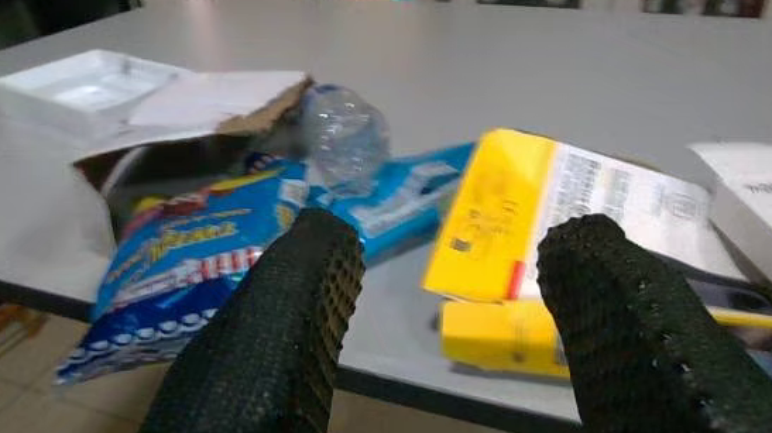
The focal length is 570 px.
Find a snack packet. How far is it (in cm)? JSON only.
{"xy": [191, 246], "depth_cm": 23.5}
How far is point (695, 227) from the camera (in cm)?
26.1
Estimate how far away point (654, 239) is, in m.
0.256
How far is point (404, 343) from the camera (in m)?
0.247
